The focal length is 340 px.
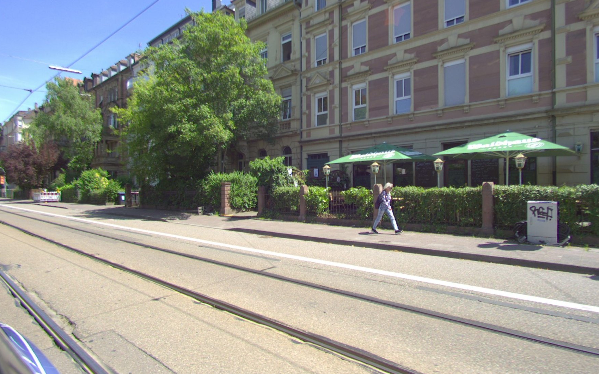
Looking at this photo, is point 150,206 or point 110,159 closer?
point 150,206

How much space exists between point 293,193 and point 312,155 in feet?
27.2

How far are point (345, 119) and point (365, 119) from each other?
1.34m

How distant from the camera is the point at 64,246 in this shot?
821 centimetres

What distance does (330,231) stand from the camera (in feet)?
33.8

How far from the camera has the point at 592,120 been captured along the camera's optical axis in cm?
1236

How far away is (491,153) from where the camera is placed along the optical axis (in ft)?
47.4

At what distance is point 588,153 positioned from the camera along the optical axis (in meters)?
12.5

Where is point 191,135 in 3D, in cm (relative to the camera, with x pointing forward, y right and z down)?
(1655, -525, -247)

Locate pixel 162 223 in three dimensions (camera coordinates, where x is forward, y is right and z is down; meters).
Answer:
(13.83, -5.57, 1.43)

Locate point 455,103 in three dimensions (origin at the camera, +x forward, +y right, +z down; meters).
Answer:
(15.62, 7.22, -3.75)

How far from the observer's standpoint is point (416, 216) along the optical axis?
36.8ft

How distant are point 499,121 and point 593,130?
3.12m

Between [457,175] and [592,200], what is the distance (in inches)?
314

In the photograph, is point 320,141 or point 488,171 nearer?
point 488,171

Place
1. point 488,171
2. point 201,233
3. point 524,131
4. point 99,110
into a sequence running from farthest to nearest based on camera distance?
1. point 99,110
2. point 488,171
3. point 524,131
4. point 201,233

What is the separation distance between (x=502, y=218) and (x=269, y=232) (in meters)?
7.04

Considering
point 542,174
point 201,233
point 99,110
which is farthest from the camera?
point 99,110

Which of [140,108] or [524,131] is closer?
[524,131]

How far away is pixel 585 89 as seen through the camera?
1248cm

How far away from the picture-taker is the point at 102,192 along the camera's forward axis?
29.9m

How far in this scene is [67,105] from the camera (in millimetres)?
36918

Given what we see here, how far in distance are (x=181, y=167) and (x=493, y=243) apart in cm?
1909
